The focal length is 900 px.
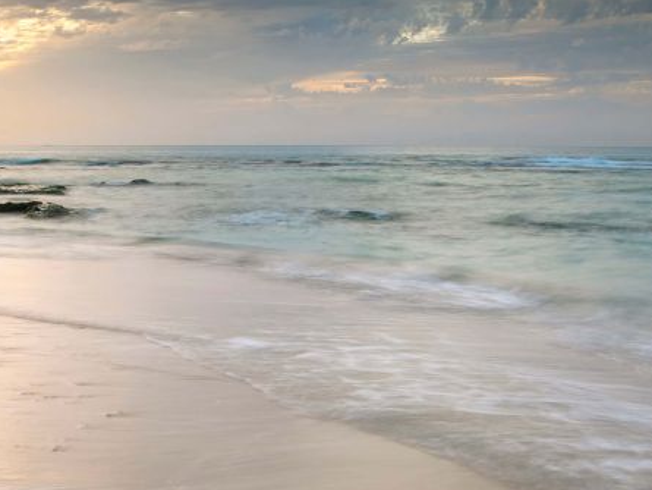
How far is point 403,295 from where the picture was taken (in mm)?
13283

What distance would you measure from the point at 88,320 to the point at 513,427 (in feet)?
16.8

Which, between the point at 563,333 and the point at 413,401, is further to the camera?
the point at 563,333

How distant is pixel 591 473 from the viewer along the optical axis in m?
5.25

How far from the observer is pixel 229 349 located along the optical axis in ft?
27.3

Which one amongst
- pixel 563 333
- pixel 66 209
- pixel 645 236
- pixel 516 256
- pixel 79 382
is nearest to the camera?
pixel 79 382

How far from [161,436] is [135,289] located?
7.31 meters

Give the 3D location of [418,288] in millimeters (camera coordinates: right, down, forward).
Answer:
(1381, 688, 14290)

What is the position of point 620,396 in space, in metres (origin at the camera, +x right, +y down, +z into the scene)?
(2.27, 1.21, 7.44)

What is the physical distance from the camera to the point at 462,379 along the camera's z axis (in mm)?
7562

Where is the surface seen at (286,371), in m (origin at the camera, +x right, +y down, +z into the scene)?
(-0.33, 1.06, 7.50)

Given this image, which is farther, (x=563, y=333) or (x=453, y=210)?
(x=453, y=210)

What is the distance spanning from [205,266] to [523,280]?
541 cm

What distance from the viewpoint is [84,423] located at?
550 cm

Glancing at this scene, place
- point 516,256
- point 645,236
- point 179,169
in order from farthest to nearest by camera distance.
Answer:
point 179,169 > point 645,236 > point 516,256

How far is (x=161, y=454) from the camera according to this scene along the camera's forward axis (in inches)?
199

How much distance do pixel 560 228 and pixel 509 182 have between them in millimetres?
23434

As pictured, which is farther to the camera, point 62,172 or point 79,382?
point 62,172

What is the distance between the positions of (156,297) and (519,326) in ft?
14.9

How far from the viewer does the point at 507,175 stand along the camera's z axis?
57010 mm

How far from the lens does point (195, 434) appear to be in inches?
215

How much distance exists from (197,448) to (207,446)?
0.07 m

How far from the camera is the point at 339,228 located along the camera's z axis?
83.8 feet
